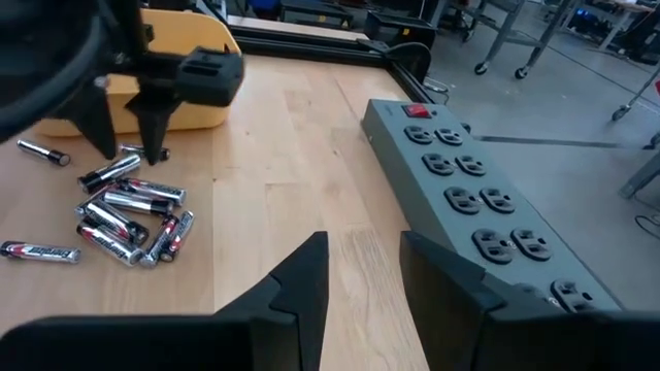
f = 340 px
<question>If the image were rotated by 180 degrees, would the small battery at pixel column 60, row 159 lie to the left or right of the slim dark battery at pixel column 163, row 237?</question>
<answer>right</answer>
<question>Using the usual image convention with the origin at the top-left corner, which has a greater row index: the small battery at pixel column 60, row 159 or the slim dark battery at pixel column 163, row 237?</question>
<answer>the slim dark battery</answer>
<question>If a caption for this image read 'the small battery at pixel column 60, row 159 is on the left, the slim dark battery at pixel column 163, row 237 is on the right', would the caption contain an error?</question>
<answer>no</answer>
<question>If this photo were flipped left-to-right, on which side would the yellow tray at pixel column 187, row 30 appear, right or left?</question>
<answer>right</answer>
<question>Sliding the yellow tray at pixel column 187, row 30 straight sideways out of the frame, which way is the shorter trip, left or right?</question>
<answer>left</answer>
